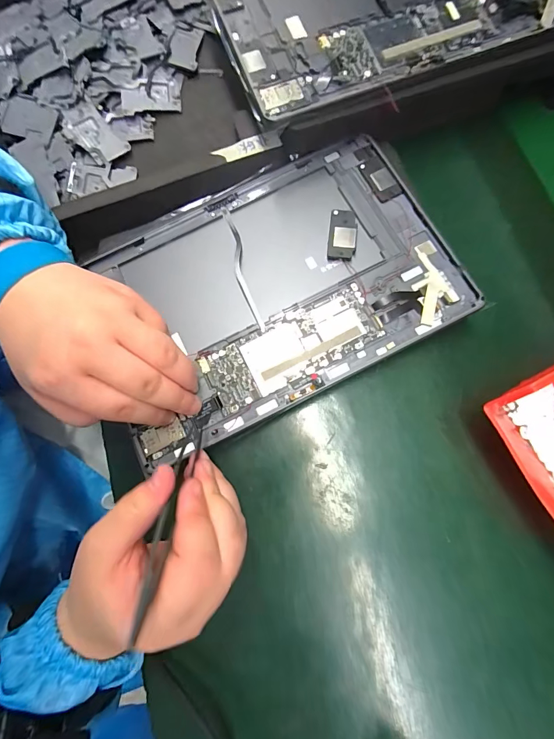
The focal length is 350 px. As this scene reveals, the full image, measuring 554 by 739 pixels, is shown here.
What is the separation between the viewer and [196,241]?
10.86 inches

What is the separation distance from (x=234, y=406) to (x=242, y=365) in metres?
0.029

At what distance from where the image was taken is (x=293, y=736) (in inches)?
8.58

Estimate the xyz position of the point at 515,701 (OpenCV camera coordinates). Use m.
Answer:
(0.141, 0.195, 0.209)

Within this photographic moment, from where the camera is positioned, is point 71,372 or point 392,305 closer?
point 71,372

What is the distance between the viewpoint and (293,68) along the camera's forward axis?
0.815 feet

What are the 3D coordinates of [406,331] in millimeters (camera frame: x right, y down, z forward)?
(89, -26, 244)

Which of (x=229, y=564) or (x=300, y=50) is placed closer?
(x=229, y=564)

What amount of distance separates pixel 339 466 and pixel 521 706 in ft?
0.552

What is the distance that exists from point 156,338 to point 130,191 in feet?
0.472

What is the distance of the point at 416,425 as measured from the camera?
0.830 ft

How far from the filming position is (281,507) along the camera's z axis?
0.817 feet

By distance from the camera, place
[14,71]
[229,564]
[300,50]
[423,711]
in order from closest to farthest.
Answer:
[229,564]
[423,711]
[300,50]
[14,71]

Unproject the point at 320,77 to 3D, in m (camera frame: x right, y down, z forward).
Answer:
(0.030, -0.202, 0.245)

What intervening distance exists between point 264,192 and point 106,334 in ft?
0.554

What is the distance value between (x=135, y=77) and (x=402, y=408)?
35.3 cm

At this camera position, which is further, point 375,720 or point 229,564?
point 375,720

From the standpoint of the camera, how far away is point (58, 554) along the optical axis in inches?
12.08

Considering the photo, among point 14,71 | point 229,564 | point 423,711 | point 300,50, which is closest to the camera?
point 229,564

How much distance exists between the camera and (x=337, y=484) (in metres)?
0.248

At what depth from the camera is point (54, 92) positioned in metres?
0.293

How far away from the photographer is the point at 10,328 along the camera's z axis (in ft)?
0.629

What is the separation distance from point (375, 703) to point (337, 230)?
311 millimetres
